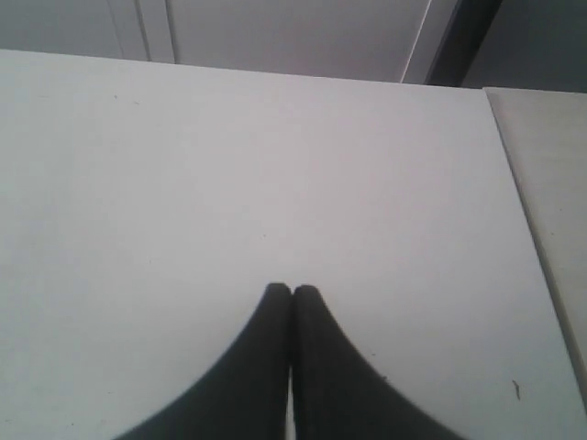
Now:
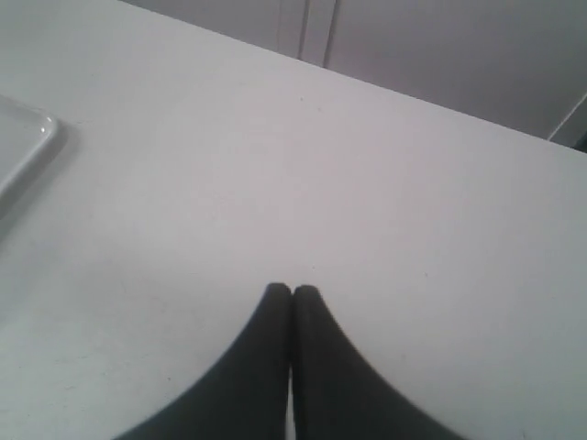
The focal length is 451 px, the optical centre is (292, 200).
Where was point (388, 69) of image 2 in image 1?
[239, 48]
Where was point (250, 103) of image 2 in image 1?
[67, 118]
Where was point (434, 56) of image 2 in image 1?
[275, 25]
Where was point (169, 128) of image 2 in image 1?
out of view
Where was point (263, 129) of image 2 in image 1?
[85, 141]
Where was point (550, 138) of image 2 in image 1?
[405, 73]
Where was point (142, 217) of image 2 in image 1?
out of view
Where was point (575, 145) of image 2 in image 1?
[428, 73]
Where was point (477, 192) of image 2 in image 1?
[306, 143]
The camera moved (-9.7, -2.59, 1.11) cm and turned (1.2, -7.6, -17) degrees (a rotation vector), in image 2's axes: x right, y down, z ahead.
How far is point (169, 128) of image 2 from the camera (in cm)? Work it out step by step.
Match in image 1: out of view, so can't triangulate
Depth ≈ 48.9 cm
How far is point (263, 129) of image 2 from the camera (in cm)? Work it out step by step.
Match in image 1: (85, 141)
Lens distortion: small
Corrected for the turn = (85, 141) rotated by (-1.2, 7.6, 17) degrees = (177, 107)
Disparity in x = 177 - 263 = -86 px
Pixels from centre = 177 - 292 = -115 px
Depth = (focal length × move right - pixels from centre × move ahead) / disparity = (451 × (-9.7) - (-115) × 1.11) / (-86) = (-4374.7 - (-127.65)) / (-86) = -4247.05 / (-86) = 49.4 cm
